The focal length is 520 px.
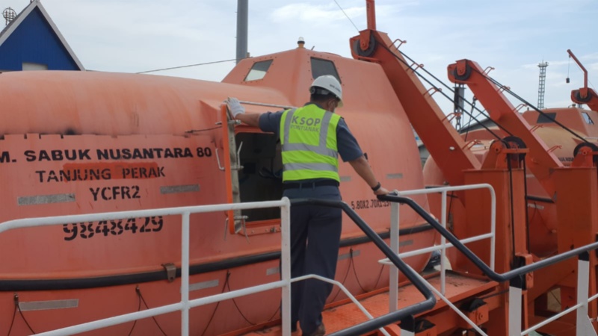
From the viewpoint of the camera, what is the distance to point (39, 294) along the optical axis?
2830 mm

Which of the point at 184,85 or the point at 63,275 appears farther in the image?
the point at 184,85

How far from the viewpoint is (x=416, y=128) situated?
19.0ft

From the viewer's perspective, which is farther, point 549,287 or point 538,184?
point 538,184

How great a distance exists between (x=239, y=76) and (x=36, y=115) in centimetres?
235

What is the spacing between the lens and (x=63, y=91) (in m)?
3.19

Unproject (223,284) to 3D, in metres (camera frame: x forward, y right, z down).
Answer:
(3.45, -0.51, 0.78)

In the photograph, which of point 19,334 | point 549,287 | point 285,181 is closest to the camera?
point 19,334

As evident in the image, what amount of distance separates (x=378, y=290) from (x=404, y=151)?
1349mm

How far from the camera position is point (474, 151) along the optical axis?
337 inches

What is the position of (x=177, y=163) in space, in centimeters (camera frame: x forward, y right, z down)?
(336, -79, -3)

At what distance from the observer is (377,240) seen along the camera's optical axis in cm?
283

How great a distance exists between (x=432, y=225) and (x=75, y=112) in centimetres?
237

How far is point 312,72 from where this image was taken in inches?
182

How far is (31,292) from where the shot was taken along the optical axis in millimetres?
2814

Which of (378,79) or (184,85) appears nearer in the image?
(184,85)

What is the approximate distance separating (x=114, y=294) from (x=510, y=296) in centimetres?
252

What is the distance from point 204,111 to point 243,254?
1029 mm

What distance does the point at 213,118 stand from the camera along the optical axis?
11.8 feet

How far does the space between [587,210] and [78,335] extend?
229 inches

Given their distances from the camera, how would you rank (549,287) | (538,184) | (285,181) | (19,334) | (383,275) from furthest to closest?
(538,184), (549,287), (383,275), (285,181), (19,334)

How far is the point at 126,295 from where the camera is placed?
10.0ft

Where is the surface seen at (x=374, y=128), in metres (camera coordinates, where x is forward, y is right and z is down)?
(4.73, 0.69, -0.36)
